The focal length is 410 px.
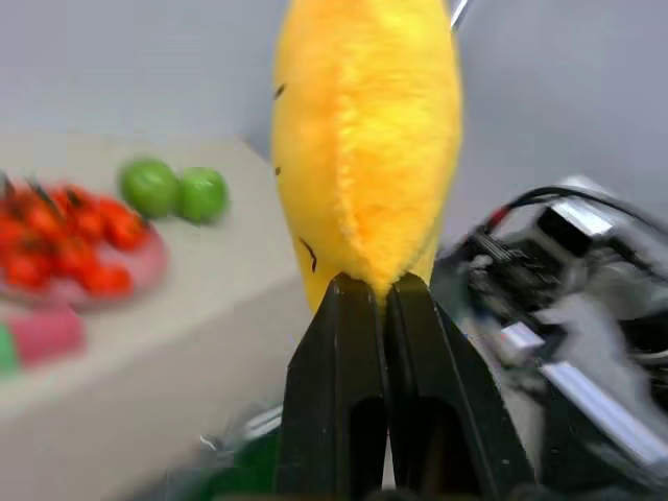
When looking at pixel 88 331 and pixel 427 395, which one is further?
pixel 88 331

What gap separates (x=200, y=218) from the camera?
0.577m

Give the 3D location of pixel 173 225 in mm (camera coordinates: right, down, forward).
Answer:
(-218, -36, 564)

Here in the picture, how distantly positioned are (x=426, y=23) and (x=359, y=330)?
0.225ft

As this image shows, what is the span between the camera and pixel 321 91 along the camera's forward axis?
0.284 feet

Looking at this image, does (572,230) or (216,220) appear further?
(216,220)

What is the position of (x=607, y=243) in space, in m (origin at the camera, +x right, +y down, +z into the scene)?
(0.201, -0.006, 0.297)

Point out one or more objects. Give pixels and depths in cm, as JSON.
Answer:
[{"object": "toy", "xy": [365, 137], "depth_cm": 8.5}]

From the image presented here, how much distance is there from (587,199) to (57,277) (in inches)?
17.97

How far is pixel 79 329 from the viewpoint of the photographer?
1.160ft

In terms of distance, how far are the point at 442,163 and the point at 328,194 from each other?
0.027 meters

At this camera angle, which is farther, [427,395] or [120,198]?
[120,198]

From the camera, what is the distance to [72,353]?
0.348 metres

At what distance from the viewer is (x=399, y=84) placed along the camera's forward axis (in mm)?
87

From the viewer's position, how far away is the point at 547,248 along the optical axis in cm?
30.4

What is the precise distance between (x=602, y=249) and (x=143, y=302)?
1.381 ft

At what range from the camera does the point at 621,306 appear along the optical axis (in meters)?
0.343

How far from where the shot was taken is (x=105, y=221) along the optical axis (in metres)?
0.451
